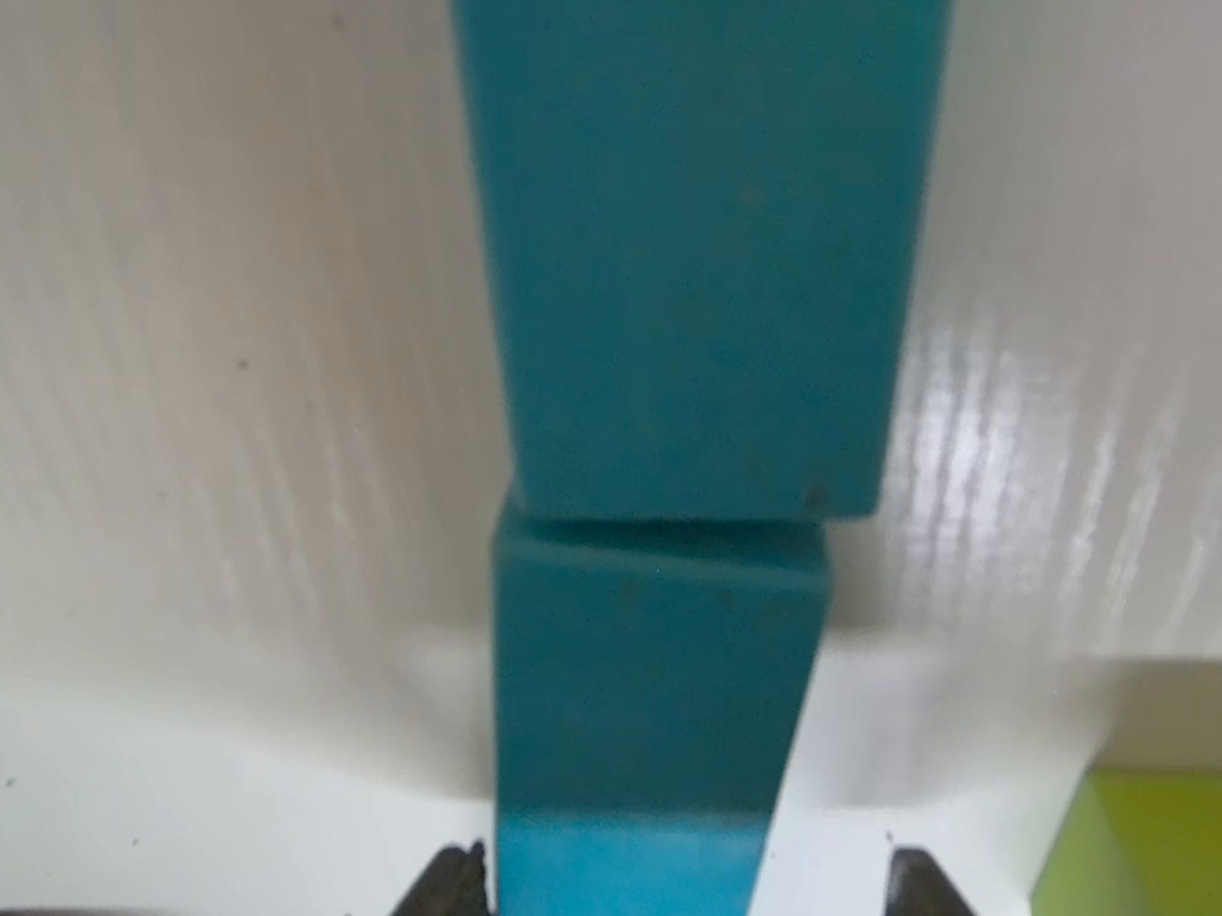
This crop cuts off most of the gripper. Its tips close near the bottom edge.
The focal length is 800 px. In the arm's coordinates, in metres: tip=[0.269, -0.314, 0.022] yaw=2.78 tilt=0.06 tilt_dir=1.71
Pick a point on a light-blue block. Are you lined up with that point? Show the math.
Light-blue block: at (619, 890)
Where the gripper would land: (685, 890)
Error right in the picture ≈ -0.007 m
Error up in the picture ≈ 0.011 m
Picture right, in the arm's axes = (cos(yaw), sin(yaw)) = (cos(2.78), sin(2.78)) = (-0.935, 0.354)
Picture up, in the arm's axes = (-sin(yaw), cos(yaw)) = (-0.354, -0.935)
Move = error right × picture right + error up × picture up = -0.007 × (-0.935, 0.354) + 0.011 × (-0.354, -0.935) = (0.003, -0.013) m
Target = tip + move = (0.269, -0.314) + (0.003, -0.013) = (0.272, -0.327) m
Length of the move = √(0.003² + (-0.013)²) = 0.013 m
Lined up (within 0.02 m)? 0.013 < 0.02, so yes
